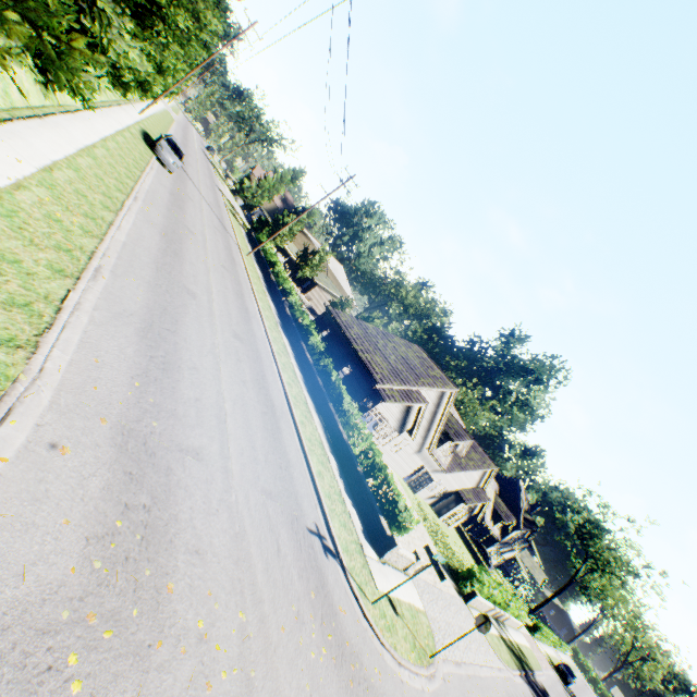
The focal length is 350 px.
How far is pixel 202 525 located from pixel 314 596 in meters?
3.51

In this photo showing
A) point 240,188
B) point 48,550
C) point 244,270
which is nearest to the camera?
point 48,550

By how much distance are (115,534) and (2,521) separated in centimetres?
135

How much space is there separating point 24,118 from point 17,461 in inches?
440

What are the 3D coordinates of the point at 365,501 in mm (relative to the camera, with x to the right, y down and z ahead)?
(708, 6421, 14625)

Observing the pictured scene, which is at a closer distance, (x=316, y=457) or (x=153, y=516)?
(x=153, y=516)

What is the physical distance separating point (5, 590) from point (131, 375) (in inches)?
172

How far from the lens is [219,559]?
20.3 feet

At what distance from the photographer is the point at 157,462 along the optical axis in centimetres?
636

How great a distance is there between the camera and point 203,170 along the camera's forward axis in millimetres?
45688

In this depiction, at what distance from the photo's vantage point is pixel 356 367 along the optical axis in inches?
951

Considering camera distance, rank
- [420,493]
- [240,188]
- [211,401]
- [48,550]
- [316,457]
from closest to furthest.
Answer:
1. [48,550]
2. [211,401]
3. [316,457]
4. [420,493]
5. [240,188]

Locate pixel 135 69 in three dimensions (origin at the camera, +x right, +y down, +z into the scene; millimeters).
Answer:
(-10214, -13401, 16719)

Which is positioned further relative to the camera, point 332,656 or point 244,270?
point 244,270

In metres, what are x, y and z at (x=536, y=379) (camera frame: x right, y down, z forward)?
(42.52, 7.02, 78.88)

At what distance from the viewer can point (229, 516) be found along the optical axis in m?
7.14

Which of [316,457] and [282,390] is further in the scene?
[282,390]

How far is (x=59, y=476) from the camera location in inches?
182

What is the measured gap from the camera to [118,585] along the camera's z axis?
4418 mm

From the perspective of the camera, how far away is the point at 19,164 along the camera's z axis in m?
8.27

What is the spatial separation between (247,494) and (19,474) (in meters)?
4.73

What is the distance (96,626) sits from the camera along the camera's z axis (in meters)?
3.94

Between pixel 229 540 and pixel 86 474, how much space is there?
294 centimetres
